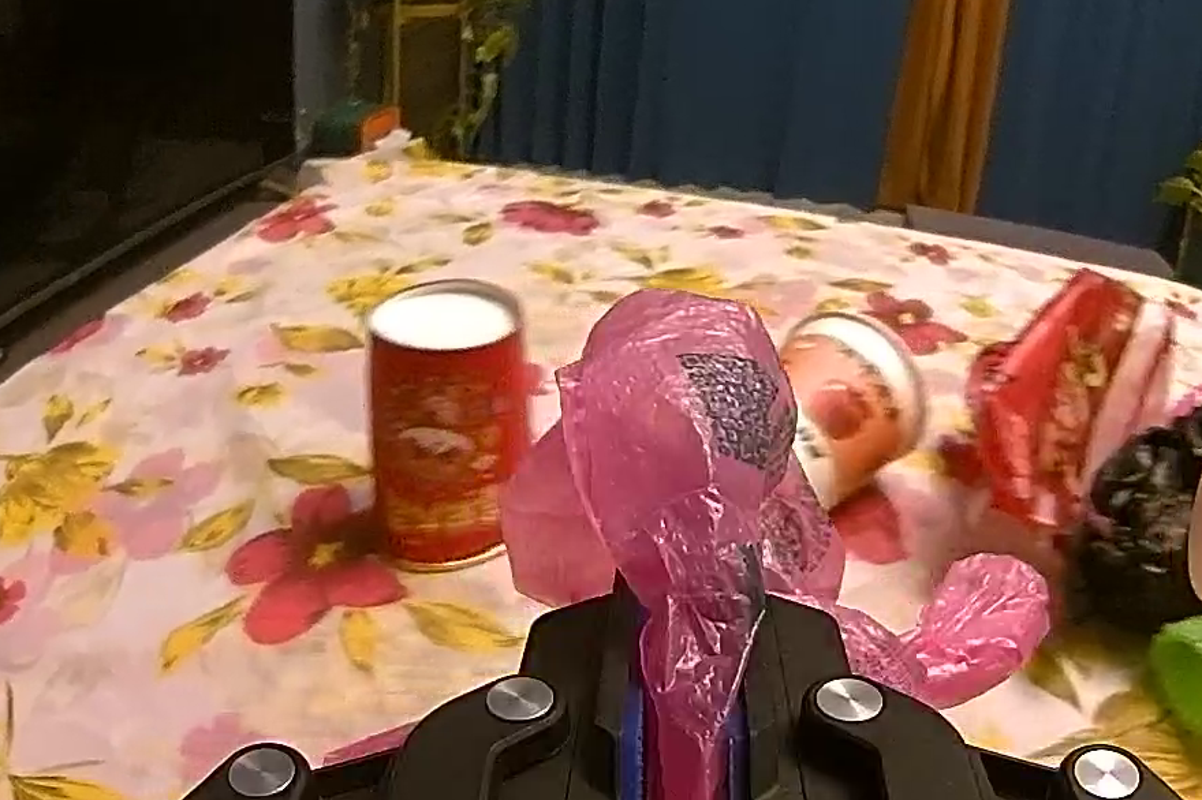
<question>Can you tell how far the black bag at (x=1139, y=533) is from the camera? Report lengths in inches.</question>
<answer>10.0</answer>
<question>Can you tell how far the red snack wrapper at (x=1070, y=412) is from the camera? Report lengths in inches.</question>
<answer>12.3</answer>
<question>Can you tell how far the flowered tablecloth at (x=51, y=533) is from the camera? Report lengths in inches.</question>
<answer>9.8</answer>
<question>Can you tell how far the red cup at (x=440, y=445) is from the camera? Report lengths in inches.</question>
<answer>10.1</answer>
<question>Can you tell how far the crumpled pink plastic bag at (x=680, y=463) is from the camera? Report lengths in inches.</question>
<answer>3.7</answer>
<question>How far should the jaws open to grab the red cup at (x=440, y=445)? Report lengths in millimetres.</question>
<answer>54</answer>
